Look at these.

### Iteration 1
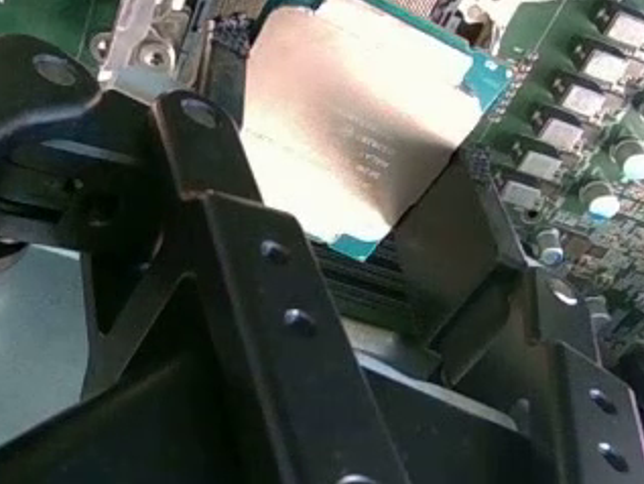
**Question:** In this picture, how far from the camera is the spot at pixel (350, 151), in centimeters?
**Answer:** Looks like 15.1 cm.


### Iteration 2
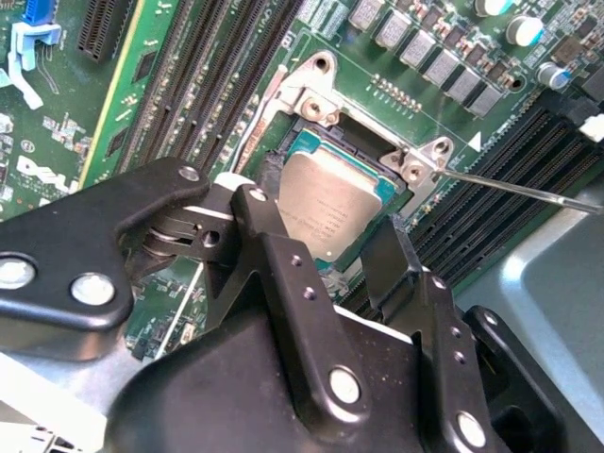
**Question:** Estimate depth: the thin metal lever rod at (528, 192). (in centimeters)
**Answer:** It's 10.5 cm away.


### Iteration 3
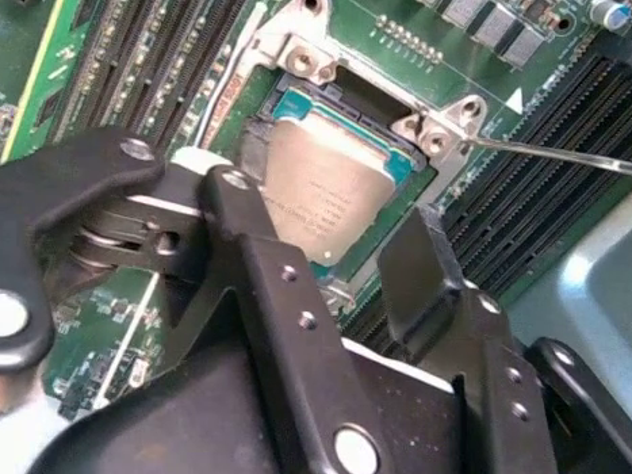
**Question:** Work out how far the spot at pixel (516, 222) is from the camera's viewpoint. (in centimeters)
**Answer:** Looks like 17.9 cm.

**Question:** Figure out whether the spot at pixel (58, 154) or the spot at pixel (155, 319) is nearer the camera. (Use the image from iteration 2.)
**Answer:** Looks like the spot at pixel (58, 154).


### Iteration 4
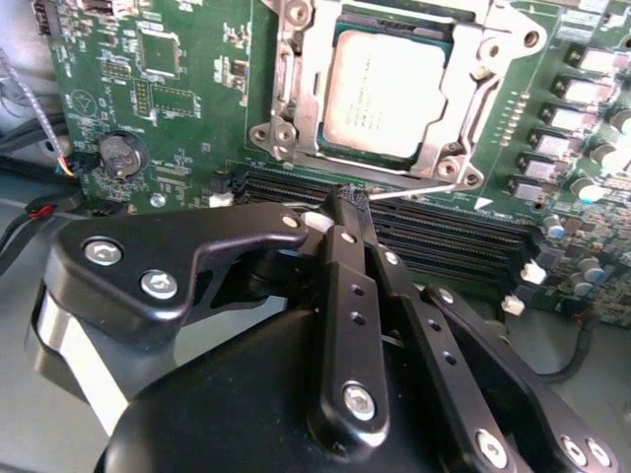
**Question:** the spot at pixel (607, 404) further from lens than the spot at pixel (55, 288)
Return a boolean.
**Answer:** true

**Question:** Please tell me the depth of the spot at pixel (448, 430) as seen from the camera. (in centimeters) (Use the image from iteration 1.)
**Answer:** Roughly 8.9 cm.

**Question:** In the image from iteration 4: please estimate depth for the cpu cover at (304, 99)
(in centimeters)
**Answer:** Roughly 15.3 cm from the viewpoint.


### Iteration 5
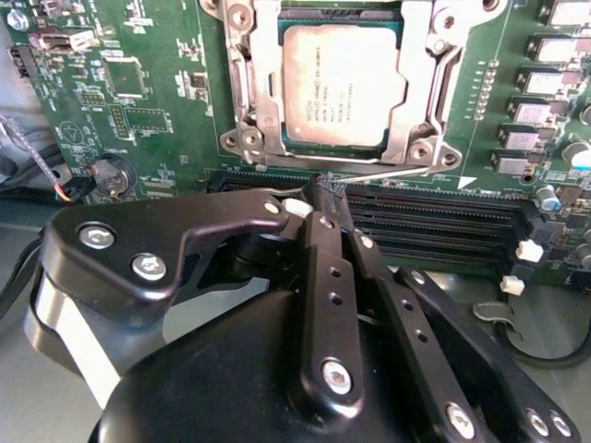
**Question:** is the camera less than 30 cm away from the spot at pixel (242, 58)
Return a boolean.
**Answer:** true

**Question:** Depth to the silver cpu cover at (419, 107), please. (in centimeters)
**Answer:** 13.2 cm.

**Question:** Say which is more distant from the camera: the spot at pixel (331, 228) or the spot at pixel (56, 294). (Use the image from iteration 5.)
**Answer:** The spot at pixel (331, 228), it's more distant.


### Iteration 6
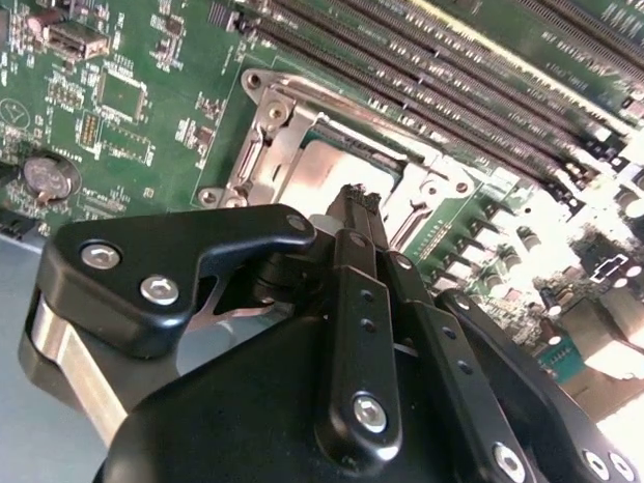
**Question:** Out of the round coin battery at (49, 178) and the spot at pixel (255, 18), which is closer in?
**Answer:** Looks like the spot at pixel (255, 18).

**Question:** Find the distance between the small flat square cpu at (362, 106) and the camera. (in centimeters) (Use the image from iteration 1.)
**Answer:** Depth: 14.5 cm.

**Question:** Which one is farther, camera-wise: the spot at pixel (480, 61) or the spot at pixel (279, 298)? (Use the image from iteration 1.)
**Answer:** I'd go with the spot at pixel (480, 61).

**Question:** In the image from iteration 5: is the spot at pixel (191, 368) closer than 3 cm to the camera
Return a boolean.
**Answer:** false

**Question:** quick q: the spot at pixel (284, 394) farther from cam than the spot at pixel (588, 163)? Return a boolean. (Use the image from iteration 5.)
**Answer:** false

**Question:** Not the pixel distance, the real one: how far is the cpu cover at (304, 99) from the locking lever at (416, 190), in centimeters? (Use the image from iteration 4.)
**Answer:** roughly 6.3 cm

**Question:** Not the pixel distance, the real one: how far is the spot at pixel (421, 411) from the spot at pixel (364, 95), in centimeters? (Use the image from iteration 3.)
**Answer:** Just about 9.7 cm.

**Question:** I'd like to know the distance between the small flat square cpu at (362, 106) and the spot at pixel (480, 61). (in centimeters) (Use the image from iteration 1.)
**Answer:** It's about 2.2 cm.

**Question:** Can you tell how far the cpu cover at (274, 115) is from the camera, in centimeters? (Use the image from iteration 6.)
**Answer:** The cpu cover at (274, 115) sits about 15.5 cm away.

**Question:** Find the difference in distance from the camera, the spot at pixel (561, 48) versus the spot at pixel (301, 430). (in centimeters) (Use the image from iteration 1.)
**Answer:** Just about 13.2 cm.

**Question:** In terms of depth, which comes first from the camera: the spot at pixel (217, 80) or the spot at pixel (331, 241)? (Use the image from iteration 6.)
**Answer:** The spot at pixel (331, 241) is in front.

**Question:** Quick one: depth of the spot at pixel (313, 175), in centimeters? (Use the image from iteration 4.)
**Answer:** Depth: 17.8 cm.

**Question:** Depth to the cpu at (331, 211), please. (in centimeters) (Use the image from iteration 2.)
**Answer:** Approximately 15.2 cm.

